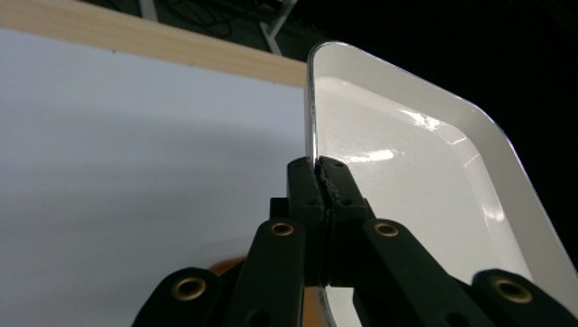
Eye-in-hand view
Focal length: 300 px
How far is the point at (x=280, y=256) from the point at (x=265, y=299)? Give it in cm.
Estimated: 1.2 centimeters.

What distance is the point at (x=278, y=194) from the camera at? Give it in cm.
Roughly 31.5 centimeters from the viewpoint.

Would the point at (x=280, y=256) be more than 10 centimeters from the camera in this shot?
no

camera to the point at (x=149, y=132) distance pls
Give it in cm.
About 26.8 centimeters.

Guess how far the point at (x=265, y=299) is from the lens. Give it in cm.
The depth is 5.2 centimeters.

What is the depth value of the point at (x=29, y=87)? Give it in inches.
The depth is 9.1 inches.

